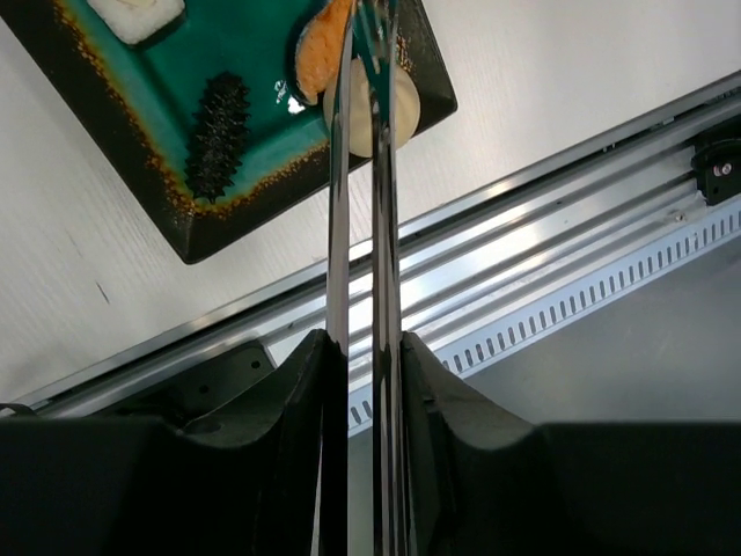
[request] From the camera's view, to which side is the white cube at (x=134, y=20) displaced from the gripper, right or left?
[reply] Left
[request] If this photo were printed as a transparency, would the plate at (x=134, y=97) appear on the right or left when viewed face-down?
[reply] Right
